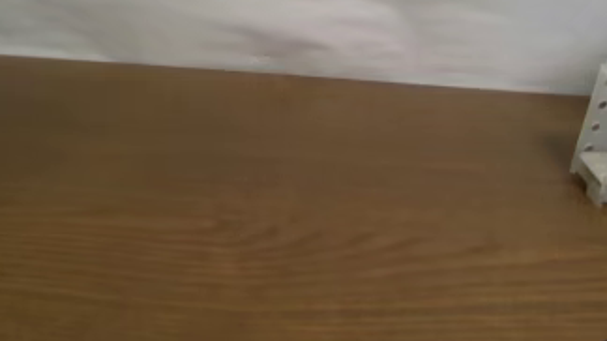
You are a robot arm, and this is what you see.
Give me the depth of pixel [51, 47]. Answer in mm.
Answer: 647 mm
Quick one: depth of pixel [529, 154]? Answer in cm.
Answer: 51.4 cm
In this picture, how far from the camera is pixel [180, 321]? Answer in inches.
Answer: 13.2 in
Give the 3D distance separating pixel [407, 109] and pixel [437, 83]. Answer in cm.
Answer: 7.8 cm
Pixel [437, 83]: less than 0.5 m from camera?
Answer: No
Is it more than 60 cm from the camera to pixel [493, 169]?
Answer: No
